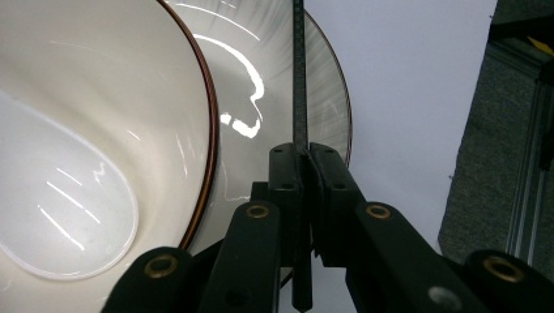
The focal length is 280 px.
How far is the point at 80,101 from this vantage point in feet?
0.377

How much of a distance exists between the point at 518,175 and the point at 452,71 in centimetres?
102.6

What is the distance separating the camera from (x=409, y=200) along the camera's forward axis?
148mm

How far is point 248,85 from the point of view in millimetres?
143

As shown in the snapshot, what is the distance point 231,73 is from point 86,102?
0.214 ft

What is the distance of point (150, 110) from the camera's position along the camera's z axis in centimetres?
11.5

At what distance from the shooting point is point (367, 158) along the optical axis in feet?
0.500

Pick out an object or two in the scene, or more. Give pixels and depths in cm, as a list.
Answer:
- bowl (118,98): 11.5 cm
- plate (327,91): 13.1 cm

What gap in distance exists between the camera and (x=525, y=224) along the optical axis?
88.6 cm

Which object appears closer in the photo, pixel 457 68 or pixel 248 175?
pixel 248 175

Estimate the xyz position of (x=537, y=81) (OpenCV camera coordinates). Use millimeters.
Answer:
(966, -280, 1040)

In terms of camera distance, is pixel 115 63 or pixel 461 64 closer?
pixel 115 63

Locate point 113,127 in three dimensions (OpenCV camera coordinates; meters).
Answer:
(-0.068, -0.013, 0.119)

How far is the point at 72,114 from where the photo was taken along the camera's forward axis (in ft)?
0.376

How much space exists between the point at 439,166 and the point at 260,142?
100 mm

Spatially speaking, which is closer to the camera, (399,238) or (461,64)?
(399,238)

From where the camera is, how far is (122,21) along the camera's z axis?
0.091m

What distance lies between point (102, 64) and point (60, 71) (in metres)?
0.017
